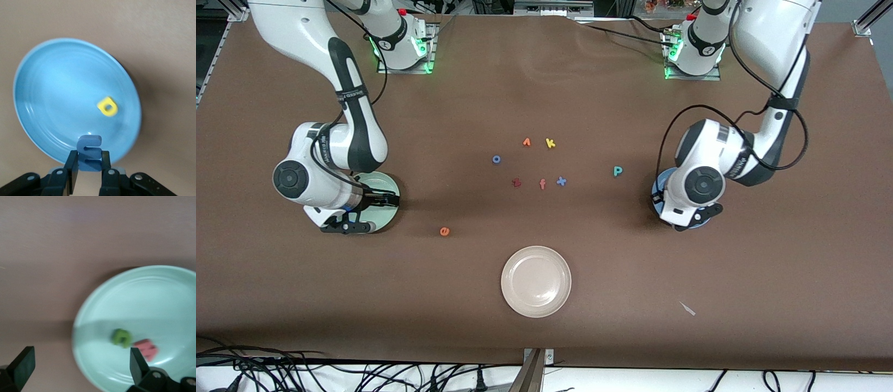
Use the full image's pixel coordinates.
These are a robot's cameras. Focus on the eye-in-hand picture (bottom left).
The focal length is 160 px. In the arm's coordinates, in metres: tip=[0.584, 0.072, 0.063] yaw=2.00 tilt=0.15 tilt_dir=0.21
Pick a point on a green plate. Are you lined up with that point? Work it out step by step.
Green plate: pixel (176, 295)
Spot straight below the gripper: (87, 327)
Error right in the picture ≈ 0.114 m
Error up in the picture ≈ 0.041 m
Picture right, in the arm's axes = (cos(yaw), sin(yaw)) = (cos(2.00), sin(2.00)) = (-0.416, 0.909)
Picture up, in the arm's axes = (-sin(yaw), cos(yaw)) = (-0.909, -0.416)
Move = error right × picture right + error up × picture up = 0.114 × (-0.416, 0.909) + 0.041 × (-0.909, -0.416) = (-0.085, 0.087) m
New position = tip + move = (0.584, 0.072) + (-0.085, 0.087) = (0.499, 0.159) m
Distance to move = √((-0.085)² + 0.087²) = 0.122 m
Lined up (within 0.02 m)? 0.122 ≥ 0.02, so no
